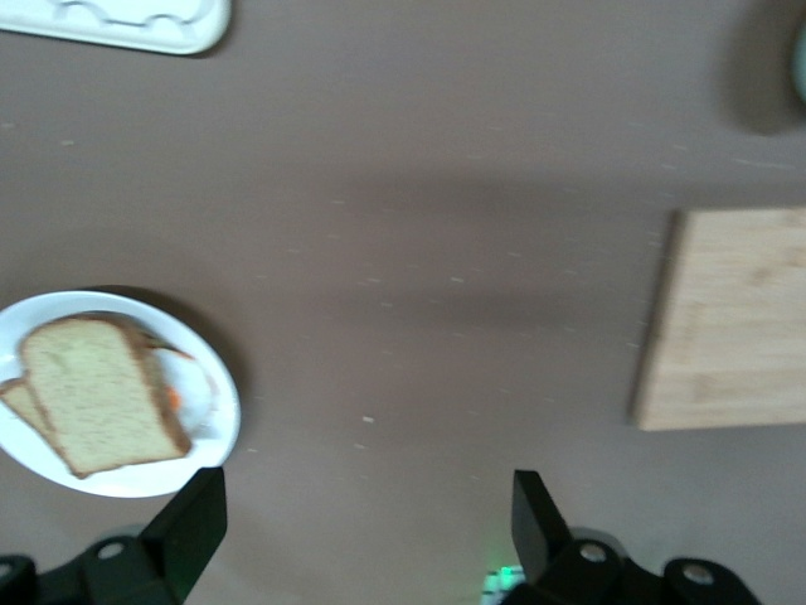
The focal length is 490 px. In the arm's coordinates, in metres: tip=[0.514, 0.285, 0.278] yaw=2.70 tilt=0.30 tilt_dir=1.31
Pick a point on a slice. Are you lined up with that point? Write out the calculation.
Slice: at (93, 377)
Going straight down, the gripper lands at: (370, 244)
Error right in the picture ≈ -0.233 m
Error up in the picture ≈ -0.091 m
Picture right, in the arm's axes = (cos(yaw), sin(yaw)) = (cos(2.70), sin(2.70)) = (-0.904, 0.427)
Picture up, in the arm's axes = (-sin(yaw), cos(yaw)) = (-0.427, -0.904)
Move = error right * picture right + error up * picture up = -0.233 * (-0.904, 0.427) + (-0.091) * (-0.427, -0.904) = (0.249, -0.017) m
Goal = tip + move = (0.514, 0.285) + (0.249, -0.017) = (0.763, 0.268) m
Length of the move = sqrt(0.249^2 + (-0.017)^2) = 0.250 m
Lined up (within 0.02 m)? 0.250 >= 0.02, so no
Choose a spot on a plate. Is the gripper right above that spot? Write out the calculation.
Plate: at (155, 478)
Going straight down, the gripper lands at: (370, 244)
Error right in the picture ≈ -0.226 m
Error up in the picture ≈ -0.229 m
Picture right, in the arm's axes = (cos(yaw), sin(yaw)) = (cos(2.70), sin(2.70)) = (-0.904, 0.427)
Picture up, in the arm's axes = (-sin(yaw), cos(yaw)) = (-0.427, -0.904)
Move = error right * picture right + error up * picture up = -0.226 * (-0.904, 0.427) + (-0.229) * (-0.427, -0.904) = (0.302, 0.111) m
Goal = tip + move = (0.514, 0.285) + (0.302, 0.111) = (0.816, 0.396) m
Length of the move = sqrt(0.302^2 + 0.111^2) = 0.322 m
Lined up (within 0.02 m)? 0.322 >= 0.02, so no
